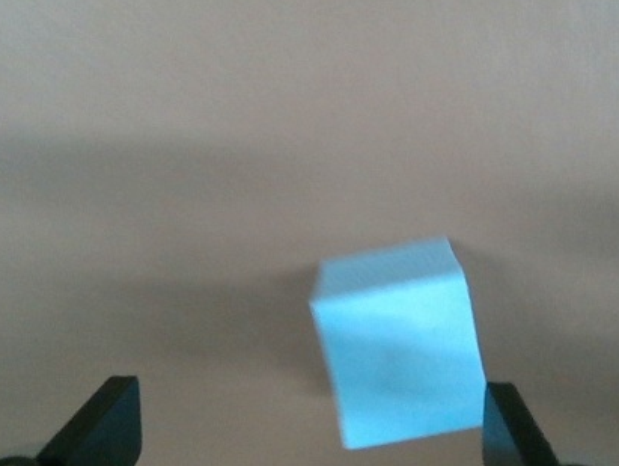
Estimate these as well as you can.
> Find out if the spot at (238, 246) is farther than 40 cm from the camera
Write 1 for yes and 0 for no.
0
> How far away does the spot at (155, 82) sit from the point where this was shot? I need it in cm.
~24.3 cm
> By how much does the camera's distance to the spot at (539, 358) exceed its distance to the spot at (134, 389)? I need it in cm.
~9.1 cm
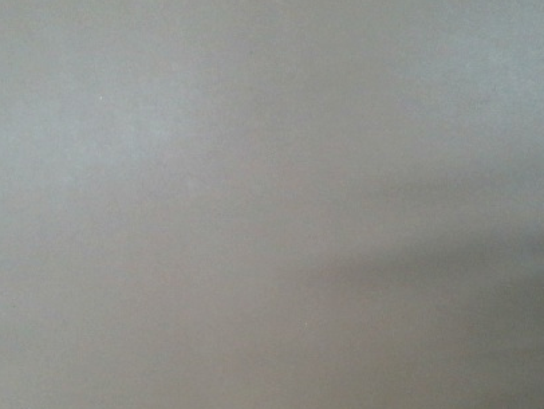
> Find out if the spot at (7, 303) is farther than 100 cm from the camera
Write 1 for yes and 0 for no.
0
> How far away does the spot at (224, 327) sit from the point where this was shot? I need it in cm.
~59.6 cm
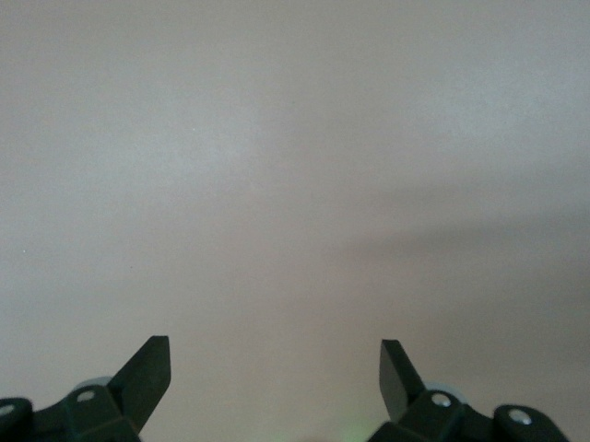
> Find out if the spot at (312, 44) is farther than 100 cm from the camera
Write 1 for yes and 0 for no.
0
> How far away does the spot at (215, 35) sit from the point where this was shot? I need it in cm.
~56.9 cm
